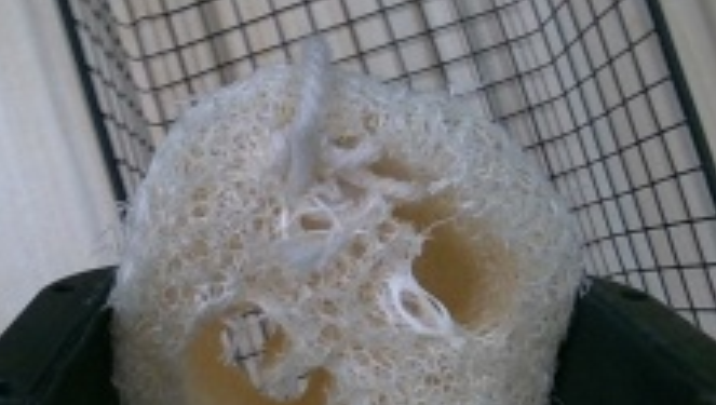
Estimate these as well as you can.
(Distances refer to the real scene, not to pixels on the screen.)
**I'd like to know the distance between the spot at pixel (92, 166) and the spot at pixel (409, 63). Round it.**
It's about 12 cm.

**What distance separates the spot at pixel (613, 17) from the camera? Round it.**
Estimated at 27 cm.

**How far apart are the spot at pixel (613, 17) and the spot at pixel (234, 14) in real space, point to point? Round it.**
14 cm

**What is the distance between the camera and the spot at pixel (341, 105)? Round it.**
8 cm or so.

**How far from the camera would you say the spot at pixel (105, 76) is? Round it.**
I'd say 26 cm.

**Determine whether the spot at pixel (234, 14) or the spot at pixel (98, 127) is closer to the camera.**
That's the spot at pixel (98, 127).

